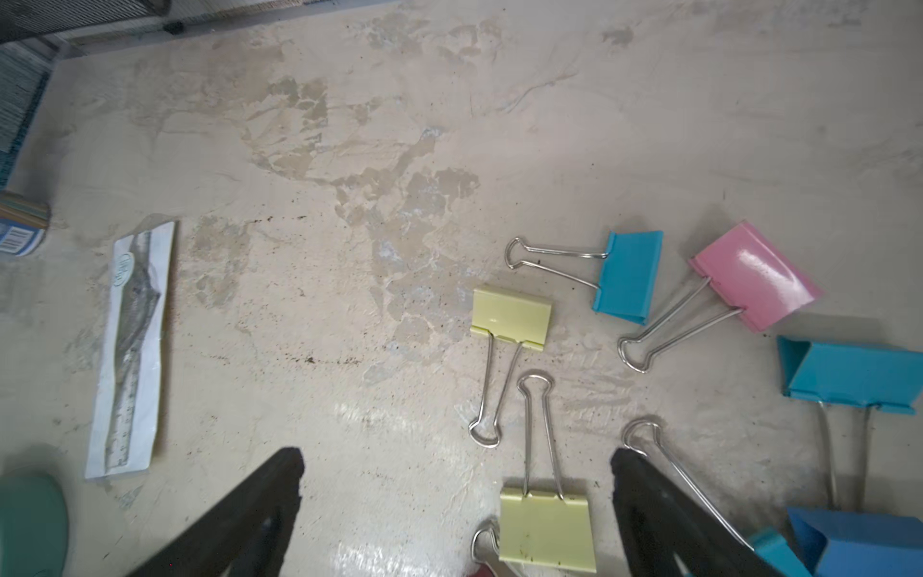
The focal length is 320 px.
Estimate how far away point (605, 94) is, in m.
0.246
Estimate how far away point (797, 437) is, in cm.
17.7
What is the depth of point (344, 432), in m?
0.240
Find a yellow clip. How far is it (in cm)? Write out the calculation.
Position in the image: (546, 533)
Endpoints: (497, 522), (592, 532)
Span in pixels = sqrt((592 - 497)**2 + (532 - 522)**2) = 96 px
Real span ~ 5.2 cm
Distance = focal length * real span / span in pixels = 320 * 5.2 / 96 = 17.3 cm
